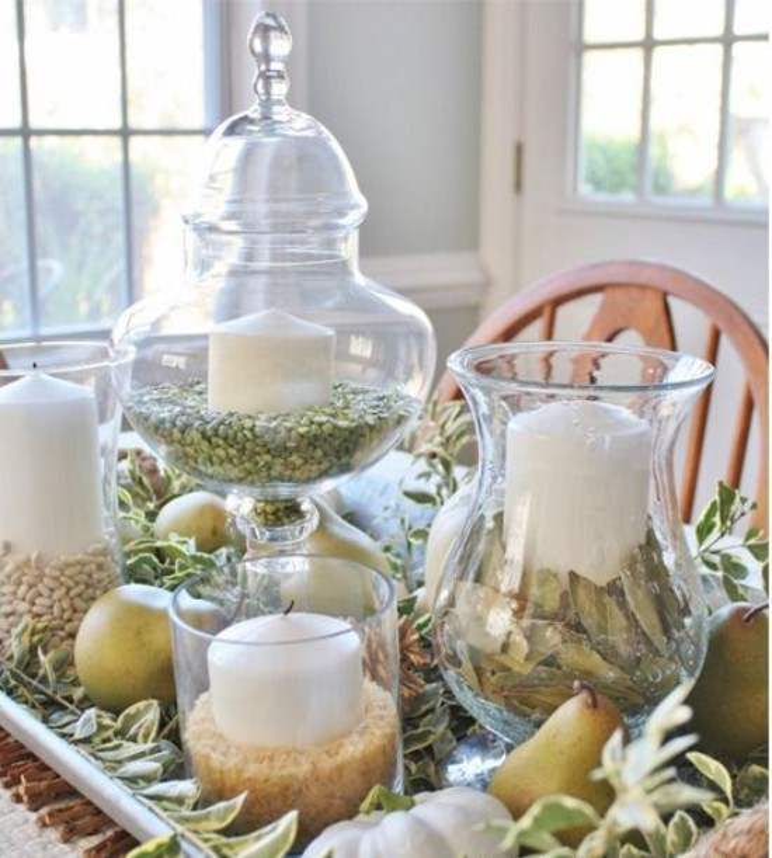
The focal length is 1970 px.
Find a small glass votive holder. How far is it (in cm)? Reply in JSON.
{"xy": [289, 687], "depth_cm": 93.7}
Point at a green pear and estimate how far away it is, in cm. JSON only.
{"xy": [562, 759], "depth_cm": 93.4}
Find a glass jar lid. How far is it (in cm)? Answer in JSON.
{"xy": [275, 160], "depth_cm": 116.5}
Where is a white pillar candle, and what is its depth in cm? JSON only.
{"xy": [576, 487], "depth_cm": 98.7}
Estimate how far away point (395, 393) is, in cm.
115.4
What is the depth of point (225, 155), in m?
1.171
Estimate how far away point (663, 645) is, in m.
1.000
